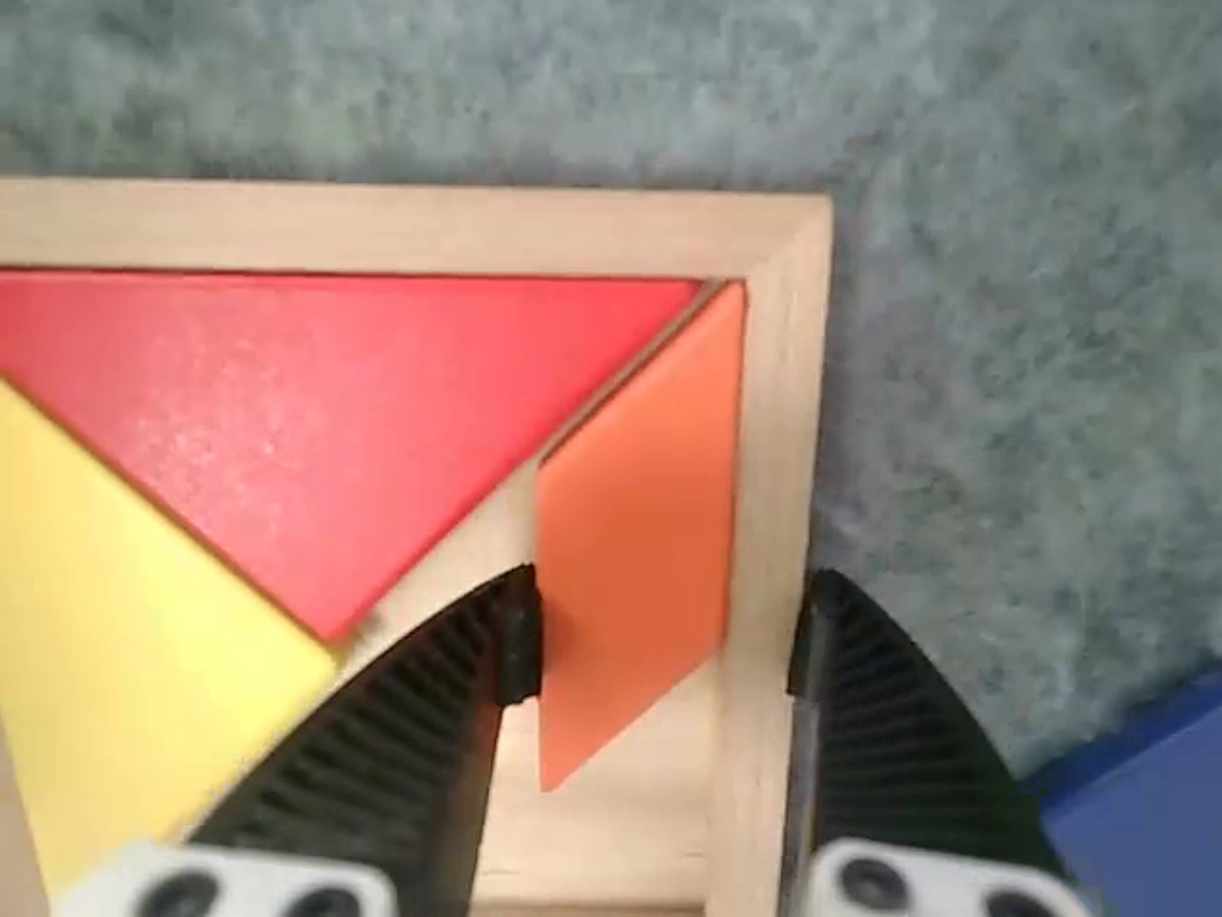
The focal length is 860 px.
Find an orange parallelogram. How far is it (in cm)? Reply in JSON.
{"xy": [640, 514], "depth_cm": 11.1}
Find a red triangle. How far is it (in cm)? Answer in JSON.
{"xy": [325, 413], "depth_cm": 10.7}
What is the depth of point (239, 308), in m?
0.103
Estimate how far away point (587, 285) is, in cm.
10.3
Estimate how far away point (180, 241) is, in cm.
10.0
